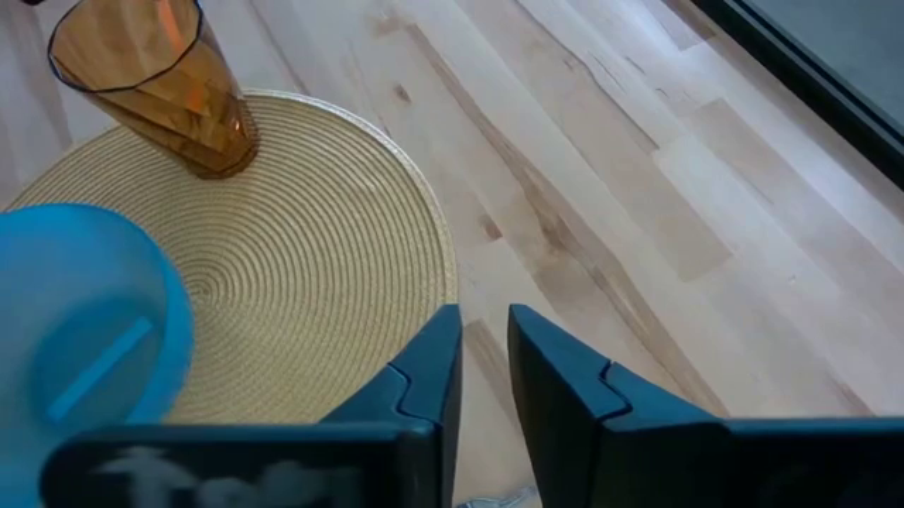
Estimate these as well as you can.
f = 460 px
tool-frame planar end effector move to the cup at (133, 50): left 0.210 m, up 0.073 m
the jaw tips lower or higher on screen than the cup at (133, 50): lower
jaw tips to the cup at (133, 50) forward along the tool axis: 0.218 m
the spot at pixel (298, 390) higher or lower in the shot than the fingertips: lower
